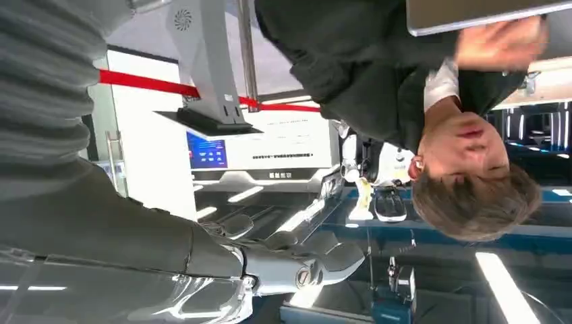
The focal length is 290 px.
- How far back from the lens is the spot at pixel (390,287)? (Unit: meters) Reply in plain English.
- In this image, the depth of the spot at pixel (390,287) is roughly 1.96 meters.
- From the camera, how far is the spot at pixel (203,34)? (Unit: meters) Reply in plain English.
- The photo places the spot at pixel (203,34) at a depth of 1.24 meters.
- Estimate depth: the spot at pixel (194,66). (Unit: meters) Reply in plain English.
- Seen from the camera, the spot at pixel (194,66) lies at a depth of 1.28 meters.
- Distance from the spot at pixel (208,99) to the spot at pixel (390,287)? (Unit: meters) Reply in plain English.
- Measured point to point, the spot at pixel (390,287) and the spot at pixel (208,99) are 1.68 meters apart.
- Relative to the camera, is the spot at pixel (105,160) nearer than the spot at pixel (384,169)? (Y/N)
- N
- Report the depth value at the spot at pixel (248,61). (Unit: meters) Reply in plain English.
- The camera sees the spot at pixel (248,61) at a depth of 1.86 meters.
